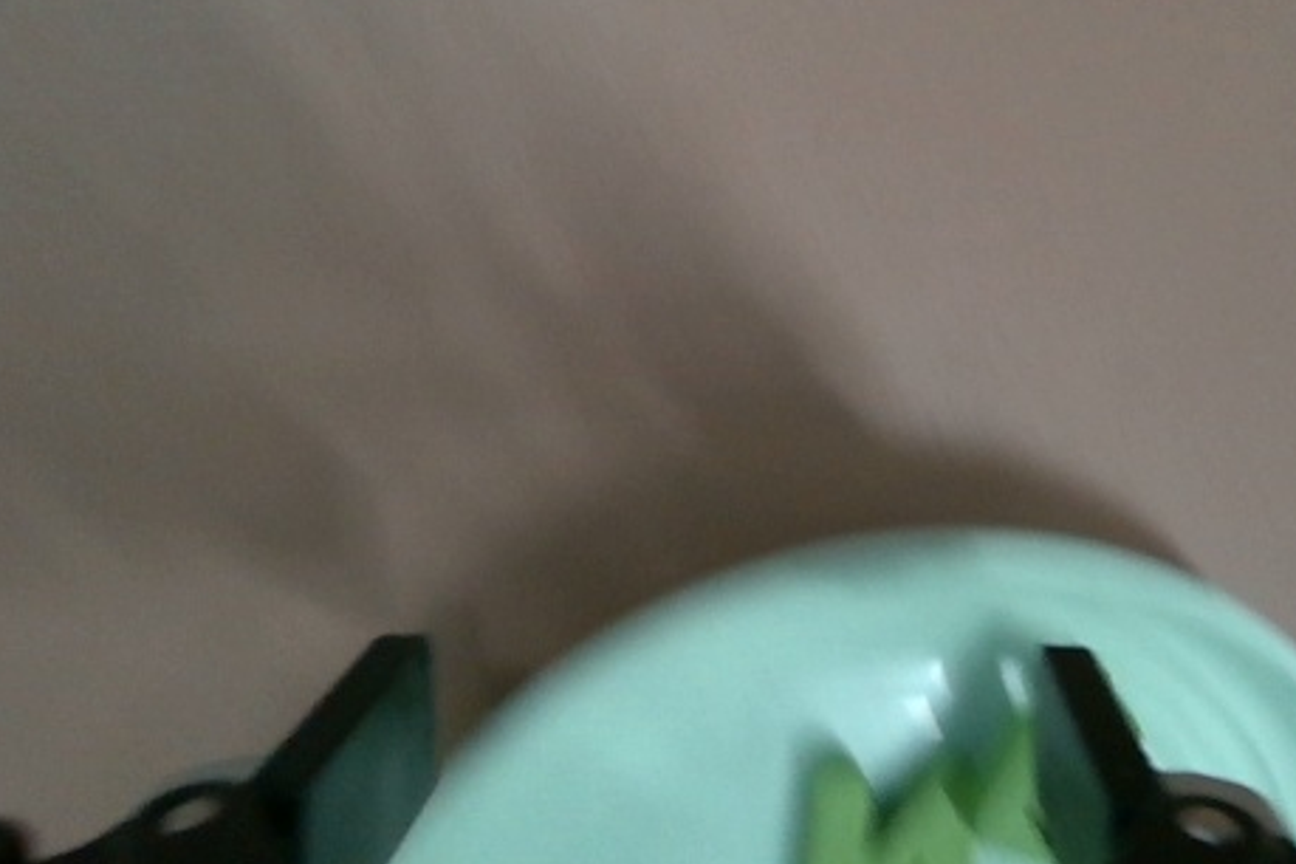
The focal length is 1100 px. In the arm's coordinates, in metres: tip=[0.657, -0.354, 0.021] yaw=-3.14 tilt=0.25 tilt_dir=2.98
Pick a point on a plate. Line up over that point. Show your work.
Plate: at (616, 814)
Where the gripper would land: (719, 656)
Offset right in the image ≈ -0.017 m
Offset up in the image ≈ -0.027 m
Image right, in the arm's axes = (cos(yaw), sin(yaw)) = (cos(-3.14), sin(-3.14)) = (-1.000, -0.002)
Image up, in the arm's axes = (-sin(yaw), cos(yaw)) = (0.002, -1.000)
Move = offset right · image right + offset up · image up = -0.017 · (-1.000, -0.002) + (-0.027) · (0.002, -1.000) = (0.017, 0.027) m
Target = tip + move = (0.657, -0.354) + (0.017, 0.027) = (0.674, -0.327) m
Distance to move = √(0.017² + 0.027²) = 0.032 m
Lined up already (within 0.02 m)? 0.032 ≥ 0.02, so no
